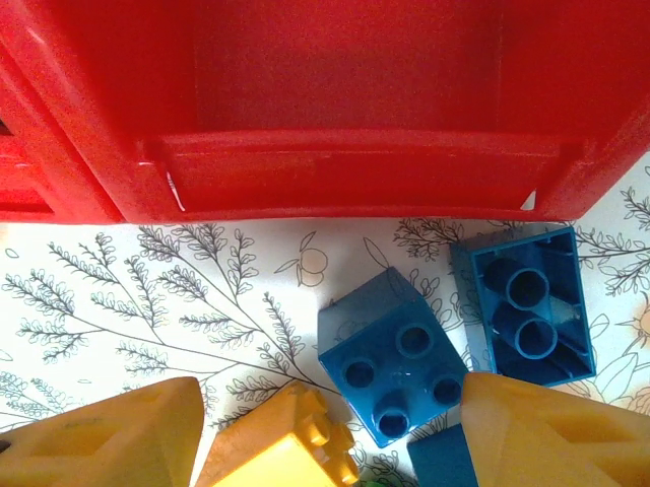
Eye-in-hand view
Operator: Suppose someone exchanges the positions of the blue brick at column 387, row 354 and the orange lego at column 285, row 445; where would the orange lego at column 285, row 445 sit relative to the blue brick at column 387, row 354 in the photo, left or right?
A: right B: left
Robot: A
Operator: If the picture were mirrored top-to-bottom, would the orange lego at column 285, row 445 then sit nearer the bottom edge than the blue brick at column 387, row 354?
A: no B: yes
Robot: A
